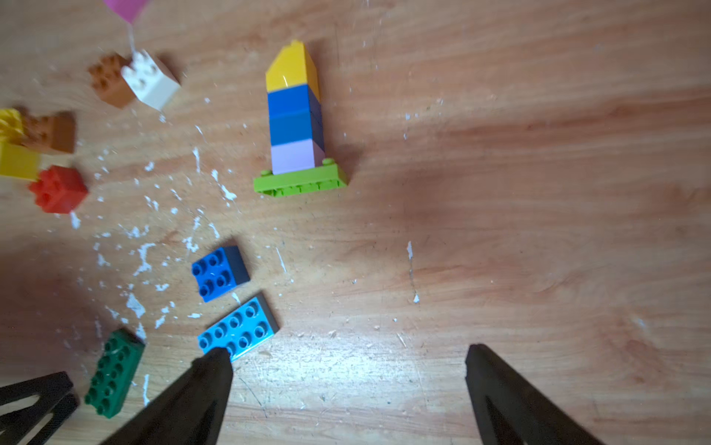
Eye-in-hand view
With respect to the gripper's fingertips, which is farther: the lime green base plate at pixel (300, 181) or the assembled column? -> assembled column
Should a helper move the small blue square brick at pixel (219, 274) left or right, as seen here, to put it in line with the gripper? -> right
So if the light blue flat studded plate at pixel (238, 331) were to go to where the small blue square brick at pixel (219, 274) is, what's that move in the camera's left/right, up/down and forward/back? Answer in cm. -> left by 1.2, then up by 4.4, then back by 0.6
